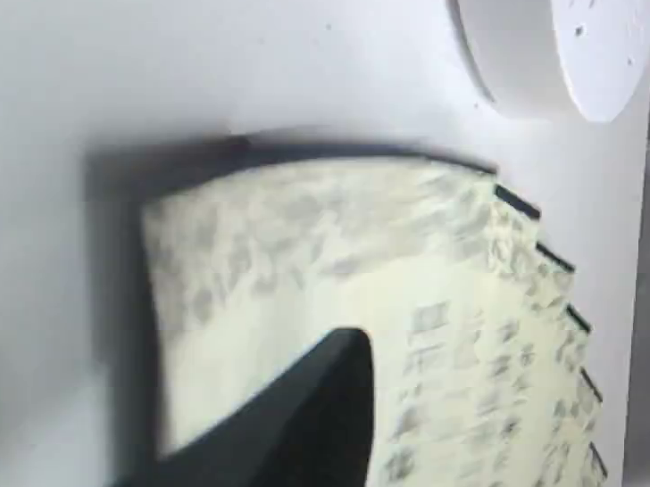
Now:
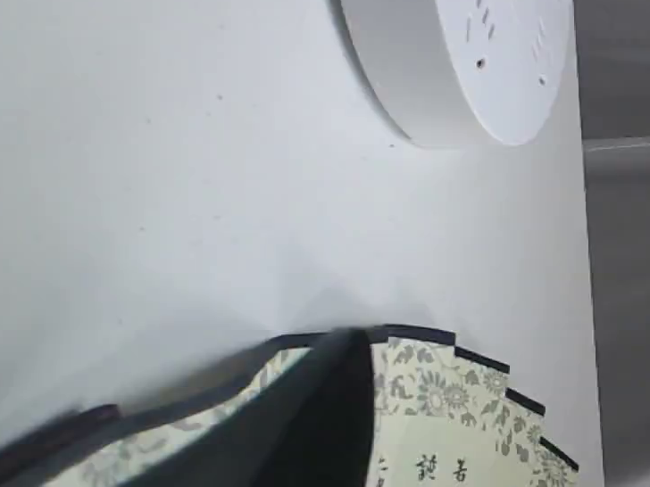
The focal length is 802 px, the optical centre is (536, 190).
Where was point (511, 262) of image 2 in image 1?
[570, 243]
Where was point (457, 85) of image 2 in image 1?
[555, 49]
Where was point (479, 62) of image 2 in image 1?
[578, 30]
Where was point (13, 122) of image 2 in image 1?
[136, 14]
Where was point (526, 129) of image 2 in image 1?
[610, 107]
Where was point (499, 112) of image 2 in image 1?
[589, 85]
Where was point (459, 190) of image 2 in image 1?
[532, 161]
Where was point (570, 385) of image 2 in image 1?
[607, 377]
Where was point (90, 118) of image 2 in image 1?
[207, 23]
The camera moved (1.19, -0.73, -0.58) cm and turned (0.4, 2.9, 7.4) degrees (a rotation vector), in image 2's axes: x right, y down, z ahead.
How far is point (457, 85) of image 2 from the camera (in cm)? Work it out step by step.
Match in image 1: (555, 49)
Lens distortion: small
Corrected for the turn = (555, 49) rotated by (-0.4, -2.9, -7.4) degrees = (497, 56)
Shift in x = 497 - 457 = 40 px
Pixels from centre = 497 - 536 = -39 px
Depth = (focal length × move right - pixels from centre × move ahead) / shift = (802 × 1.19 - (-39) × (-0.58)) / 40 = (954.38 - 22.62) / 40 = 931.76 / 40 = 23.3 cm
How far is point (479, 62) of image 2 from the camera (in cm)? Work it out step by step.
Match in image 1: (578, 30)
Lens distortion: small
Corrected for the turn = (578, 30) rotated by (-0.4, -2.9, -7.4) degrees = (517, 34)
Shift in x = 517 - 479 = 38 px
Pixels from centre = 517 - 536 = -19 px
Depth = (focal length × move right - pixels from centre × move ahead) / shift = (802 × 1.19 - (-19) × (-0.58)) / 38 = (954.38 - 11.02) / 38 = 943.36 / 38 = 24.8 cm
